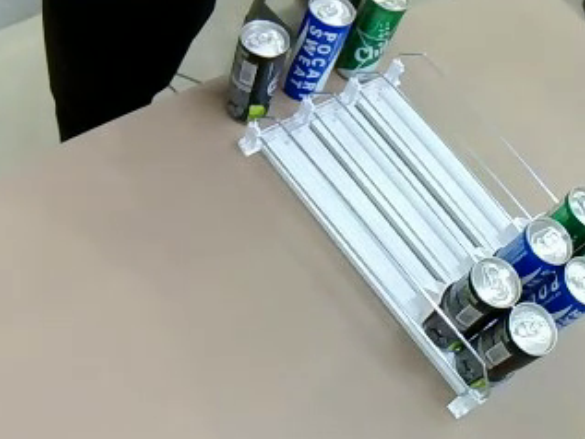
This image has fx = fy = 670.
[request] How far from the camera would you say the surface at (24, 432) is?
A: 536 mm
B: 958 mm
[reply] A
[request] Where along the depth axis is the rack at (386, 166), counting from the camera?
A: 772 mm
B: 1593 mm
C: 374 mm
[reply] A
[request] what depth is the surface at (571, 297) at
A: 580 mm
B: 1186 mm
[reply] A
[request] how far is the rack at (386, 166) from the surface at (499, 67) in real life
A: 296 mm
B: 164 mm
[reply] A
